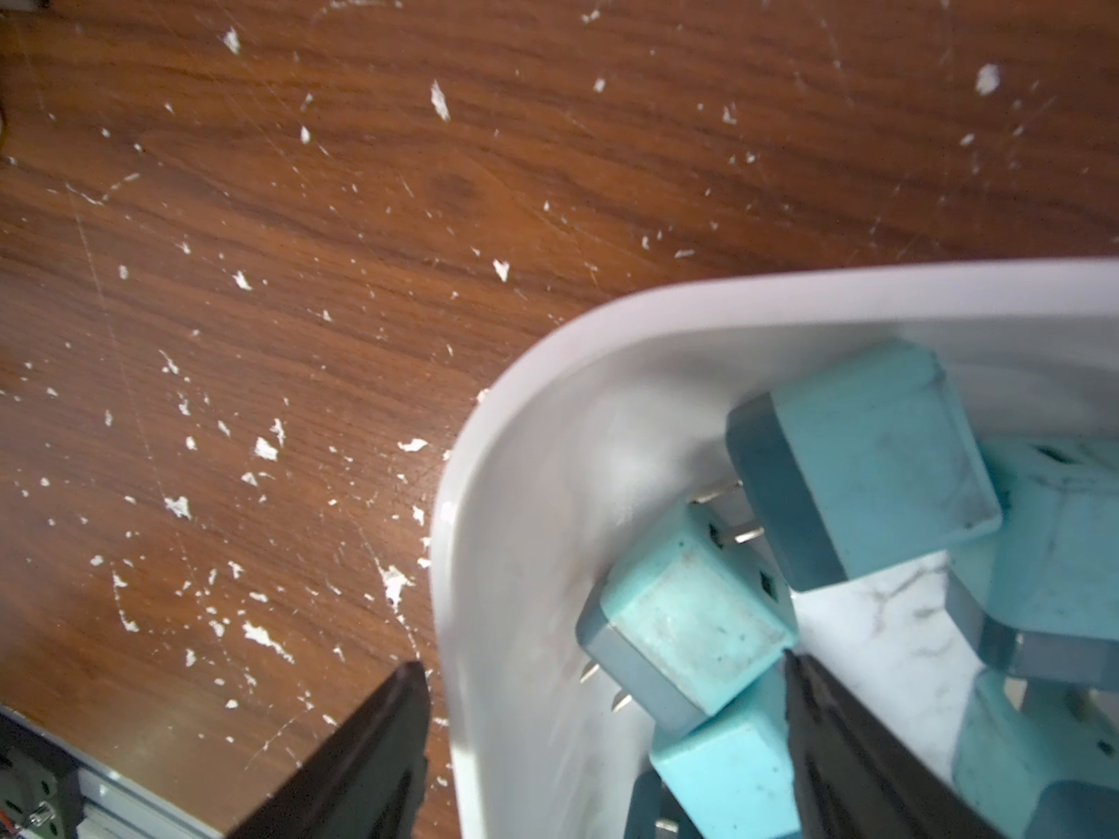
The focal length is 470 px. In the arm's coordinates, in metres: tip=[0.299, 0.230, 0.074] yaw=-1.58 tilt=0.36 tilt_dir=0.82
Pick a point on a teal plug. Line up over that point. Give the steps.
Teal plug: at (1094, 596)
Going straight down, the gripper lands at: (611, 608)
Offset right in the image ≈ 0.098 m
Offset up in the image ≈ 0.019 m
Image right, in the arm's axes = (cos(yaw), sin(yaw)) = (cos(-1.58), sin(-1.58)) = (-0.009, -1.000)
Image up, in the arm's axes = (-sin(yaw), cos(yaw)) = (1.000, -0.009)
Move = offset right * image right + offset up * image up = 0.098 * (-0.009, -1.000) + 0.019 * (1.000, -0.009) = (0.018, -0.098) m
Target = tip + move = (0.299, 0.230) + (0.018, -0.098) = (0.317, 0.132) m
Length of the move = sqrt(0.018^2 + (-0.098)^2) = 0.100 m
Already lined up (within 0.02 m)? 0.100 >= 0.02, so no
